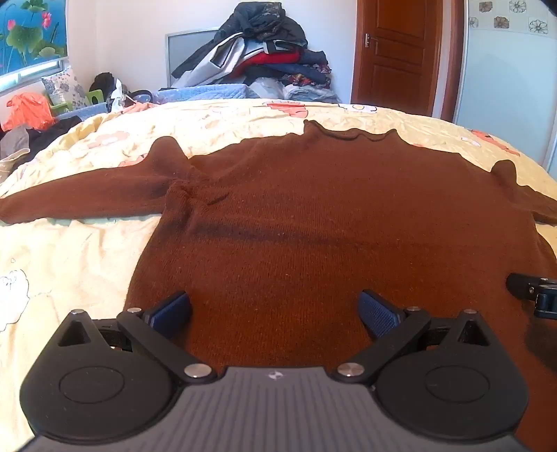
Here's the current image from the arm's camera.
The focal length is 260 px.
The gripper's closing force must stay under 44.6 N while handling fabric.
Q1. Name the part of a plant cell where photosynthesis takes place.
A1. the chloroplast

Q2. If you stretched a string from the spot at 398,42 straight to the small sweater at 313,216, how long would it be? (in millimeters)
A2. 2739 millimetres

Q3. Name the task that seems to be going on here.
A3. folding a long-sleeved garment

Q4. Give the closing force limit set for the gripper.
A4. 44.6 N

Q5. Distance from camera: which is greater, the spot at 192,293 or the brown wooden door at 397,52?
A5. the brown wooden door at 397,52

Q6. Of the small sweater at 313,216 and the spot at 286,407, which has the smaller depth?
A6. the spot at 286,407

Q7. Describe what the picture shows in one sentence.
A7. A brown long-sleeved garment is spread out on a pale yellow bed in front of a black gripper with blue-tipped fingers, with a pile of clothes and a wooden door in the background.

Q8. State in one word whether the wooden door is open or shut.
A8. shut

